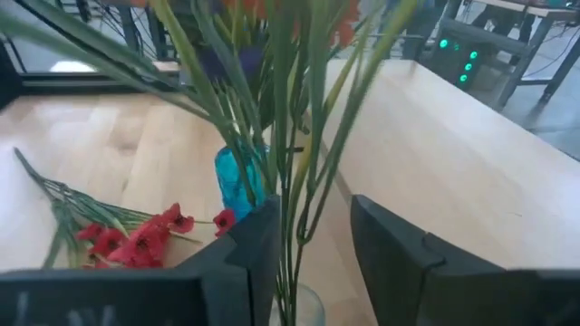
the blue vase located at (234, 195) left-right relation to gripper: left
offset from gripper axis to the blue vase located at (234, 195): 7.1 cm left and 9.2 cm down
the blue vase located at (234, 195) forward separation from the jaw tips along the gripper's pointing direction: 19.1 cm
